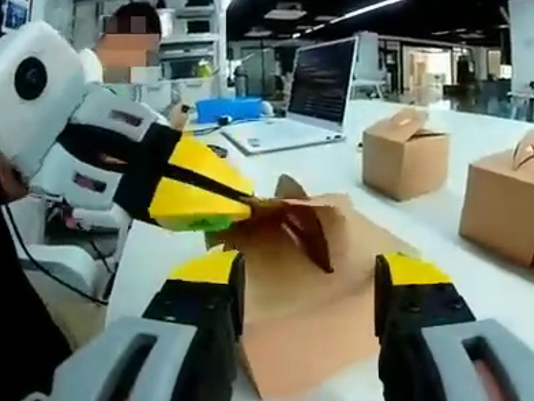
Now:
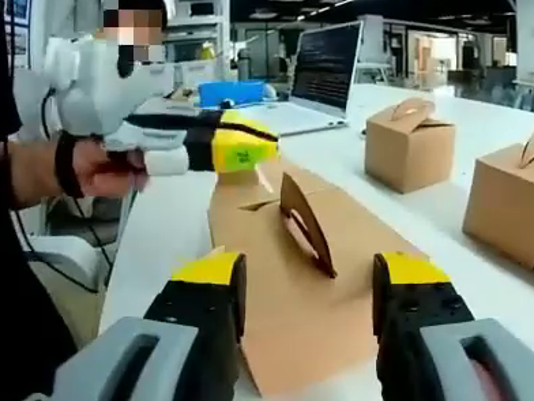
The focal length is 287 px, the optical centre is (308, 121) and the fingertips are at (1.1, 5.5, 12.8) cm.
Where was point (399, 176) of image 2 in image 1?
[396, 184]
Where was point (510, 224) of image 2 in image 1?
[505, 223]
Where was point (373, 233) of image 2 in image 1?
[373, 237]
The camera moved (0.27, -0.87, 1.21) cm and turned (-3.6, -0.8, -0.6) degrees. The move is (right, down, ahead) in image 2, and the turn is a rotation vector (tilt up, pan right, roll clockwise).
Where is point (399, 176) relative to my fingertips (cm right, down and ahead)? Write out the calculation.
Same point in image 1: (396, 184)
Lens distortion: too large to triangulate
Depth by eye ≈ 35.8 cm
Right of the camera ≈ 11.9 cm
Down from the camera ≈ 7.2 cm
Offset = (right, down, depth) − fingertips = (11.9, 7.2, 35.8) − (1.1, 5.5, 12.8) = (10.8, 1.7, 23.0) cm
Between the fingers? no
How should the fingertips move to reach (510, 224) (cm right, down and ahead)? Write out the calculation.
Same point in image 1: (505, 223)
Lens distortion: noticeable, but triangulation still works here
With the camera's turn undone = (505, 223) rotated by (3.6, 0.8, 0.6) degrees = (506, 206)
Disparity in y = 206 − 224 = -18 px
Pixels from centre = 206 − 121 = 85 px
Depth = (focal length × move down − pixels from centre × move ahead) ÷ disparity = (287 × (-0.87) − 85 × 1.21) ÷ (-18) = (-249.69 − 102.85) ÷ (-18) = -352.54 ÷ (-18) = 19.6 cm
Right of the camera ≈ 17.8 cm
Down from the camera ≈ 9.0 cm
Offset = (right, down, depth) − fingertips = (17.8, 9.0, 19.6) − (1.1, 5.5, 12.8) = (16.7, 3.5, 6.8) cm
Between the fingers? no
